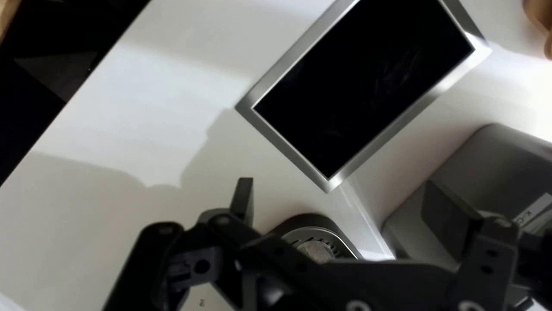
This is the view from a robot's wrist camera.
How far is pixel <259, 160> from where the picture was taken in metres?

0.460 meters

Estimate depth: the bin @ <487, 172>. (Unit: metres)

0.400 meters

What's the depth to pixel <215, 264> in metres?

0.116 meters

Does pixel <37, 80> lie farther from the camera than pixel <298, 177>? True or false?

true

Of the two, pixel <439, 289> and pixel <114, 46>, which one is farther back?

pixel <114, 46>

